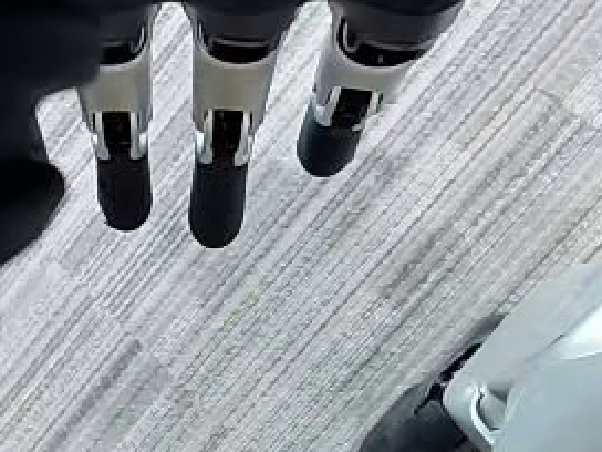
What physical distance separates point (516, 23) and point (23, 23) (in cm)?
54.7

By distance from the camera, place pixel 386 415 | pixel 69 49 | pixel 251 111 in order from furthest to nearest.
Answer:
pixel 386 415 → pixel 251 111 → pixel 69 49

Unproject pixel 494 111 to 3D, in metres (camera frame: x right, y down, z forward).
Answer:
(0.139, -0.084, 0.538)

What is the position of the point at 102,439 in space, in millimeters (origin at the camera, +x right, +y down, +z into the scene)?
(-168, 183, 540)

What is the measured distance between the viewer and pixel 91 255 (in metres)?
0.566

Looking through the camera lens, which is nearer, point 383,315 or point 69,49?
point 69,49

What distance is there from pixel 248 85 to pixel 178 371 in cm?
43.1

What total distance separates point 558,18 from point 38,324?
48.4cm

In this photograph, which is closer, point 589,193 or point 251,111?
point 251,111

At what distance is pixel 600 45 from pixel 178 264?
0.353 meters

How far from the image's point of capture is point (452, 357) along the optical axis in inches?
19.81

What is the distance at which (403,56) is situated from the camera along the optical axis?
138mm

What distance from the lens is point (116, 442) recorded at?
53.8 centimetres

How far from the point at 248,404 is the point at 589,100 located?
1.101 ft

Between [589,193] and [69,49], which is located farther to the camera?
[589,193]

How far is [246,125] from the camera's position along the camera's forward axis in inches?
6.41

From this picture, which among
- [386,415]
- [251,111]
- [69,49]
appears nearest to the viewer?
[69,49]

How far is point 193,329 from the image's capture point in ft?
1.781

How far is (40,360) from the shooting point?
55.9cm

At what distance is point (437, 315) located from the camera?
1.703 feet

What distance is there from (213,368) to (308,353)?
0.257 feet

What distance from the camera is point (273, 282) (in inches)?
21.26

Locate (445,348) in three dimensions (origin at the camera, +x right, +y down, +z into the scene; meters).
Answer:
(0.103, 0.091, 0.514)
